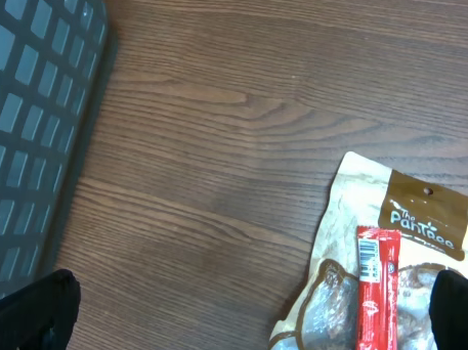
For the tan snack bag at <459, 235>, what's the left/right correction for the gripper? -> 0.171 metres to the right.
remaining end effector advance to the tan snack bag at <459, 235>? -> 0.150 metres.
